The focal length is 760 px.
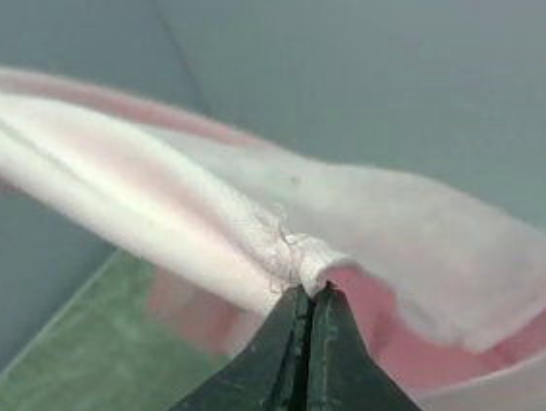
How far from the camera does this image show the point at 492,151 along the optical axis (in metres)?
0.732

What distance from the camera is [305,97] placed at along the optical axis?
2.914 ft

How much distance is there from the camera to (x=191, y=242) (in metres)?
0.163

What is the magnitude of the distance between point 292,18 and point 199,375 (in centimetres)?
38.4

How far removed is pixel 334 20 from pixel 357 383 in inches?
27.05

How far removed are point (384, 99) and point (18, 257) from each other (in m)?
0.479

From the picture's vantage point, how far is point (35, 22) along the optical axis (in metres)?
0.877

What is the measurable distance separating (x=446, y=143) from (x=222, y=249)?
0.643 metres

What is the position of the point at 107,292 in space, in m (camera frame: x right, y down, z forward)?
(-0.198, 0.105, 0.937)

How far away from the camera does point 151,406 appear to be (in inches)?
31.29

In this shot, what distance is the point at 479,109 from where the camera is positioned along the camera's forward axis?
27.59 inches

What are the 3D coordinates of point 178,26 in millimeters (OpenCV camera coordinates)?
(-117, -225, 969)

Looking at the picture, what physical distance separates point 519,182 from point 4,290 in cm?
61.1

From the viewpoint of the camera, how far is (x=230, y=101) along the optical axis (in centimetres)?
102.2

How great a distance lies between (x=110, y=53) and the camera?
0.957m

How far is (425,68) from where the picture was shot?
28.09 inches

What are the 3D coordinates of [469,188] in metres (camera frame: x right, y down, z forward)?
(0.212, -0.019, 0.802)
